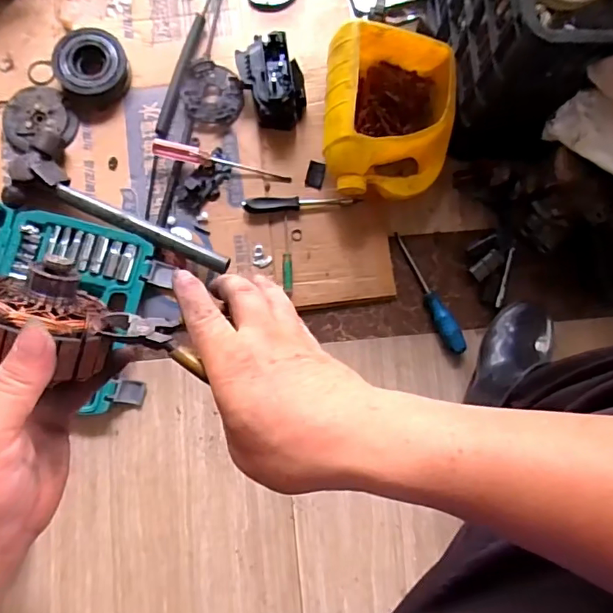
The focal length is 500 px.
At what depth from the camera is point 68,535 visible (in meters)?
0.67

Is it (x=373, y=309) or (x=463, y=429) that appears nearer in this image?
(x=463, y=429)

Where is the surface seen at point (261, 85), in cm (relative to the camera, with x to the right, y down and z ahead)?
(-6.4, -31.7, 71.4)

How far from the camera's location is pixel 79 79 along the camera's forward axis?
2.437 ft

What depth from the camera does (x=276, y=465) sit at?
0.789 feet

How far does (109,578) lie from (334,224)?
578 millimetres

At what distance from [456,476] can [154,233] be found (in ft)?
1.90

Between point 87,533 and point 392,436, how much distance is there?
2.012 ft

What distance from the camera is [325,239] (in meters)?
0.74

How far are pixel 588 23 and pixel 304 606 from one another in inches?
34.53

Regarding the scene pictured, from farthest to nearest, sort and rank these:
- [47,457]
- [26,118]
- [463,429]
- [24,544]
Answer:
1. [26,118]
2. [47,457]
3. [24,544]
4. [463,429]

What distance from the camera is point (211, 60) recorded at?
75.5 cm

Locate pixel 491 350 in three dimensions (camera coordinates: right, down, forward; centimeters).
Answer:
(26.0, 6.2, 70.1)

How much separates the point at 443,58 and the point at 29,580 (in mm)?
914

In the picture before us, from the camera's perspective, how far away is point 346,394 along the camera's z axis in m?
0.25

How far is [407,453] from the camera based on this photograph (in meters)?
0.22

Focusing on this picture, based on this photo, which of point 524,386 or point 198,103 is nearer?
point 524,386

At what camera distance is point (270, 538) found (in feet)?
2.25

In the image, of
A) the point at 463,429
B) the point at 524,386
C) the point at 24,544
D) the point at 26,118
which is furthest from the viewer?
the point at 26,118

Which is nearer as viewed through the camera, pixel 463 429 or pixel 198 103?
pixel 463 429

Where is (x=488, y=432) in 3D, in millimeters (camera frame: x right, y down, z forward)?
(80, 55, 218)

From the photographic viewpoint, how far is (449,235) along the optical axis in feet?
2.53

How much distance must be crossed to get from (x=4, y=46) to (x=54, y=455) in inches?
30.74
